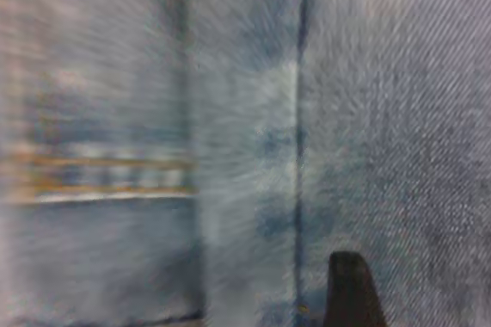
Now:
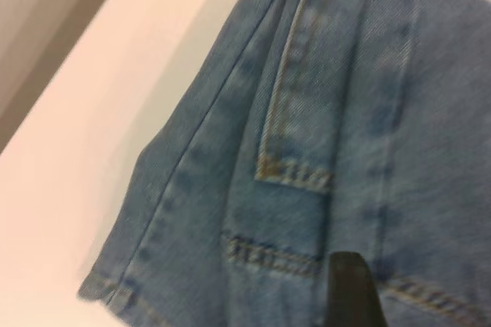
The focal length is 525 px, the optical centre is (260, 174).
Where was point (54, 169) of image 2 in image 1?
out of view
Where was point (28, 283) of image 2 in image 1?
out of view
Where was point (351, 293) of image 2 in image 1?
on the gripper
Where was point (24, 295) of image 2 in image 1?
out of view
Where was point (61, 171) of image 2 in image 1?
out of view
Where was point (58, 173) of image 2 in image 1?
out of view
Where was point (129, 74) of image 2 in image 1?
out of view
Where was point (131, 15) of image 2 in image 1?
out of view
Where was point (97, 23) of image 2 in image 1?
out of view
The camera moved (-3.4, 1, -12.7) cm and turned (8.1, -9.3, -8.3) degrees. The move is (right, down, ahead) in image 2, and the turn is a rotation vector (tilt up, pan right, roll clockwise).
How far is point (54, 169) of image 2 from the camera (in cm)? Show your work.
In image 1: out of view, so can't triangulate
Depth ≈ 30.6 cm
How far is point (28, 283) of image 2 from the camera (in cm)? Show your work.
In image 1: out of view, so can't triangulate
Depth ≈ 31.2 cm
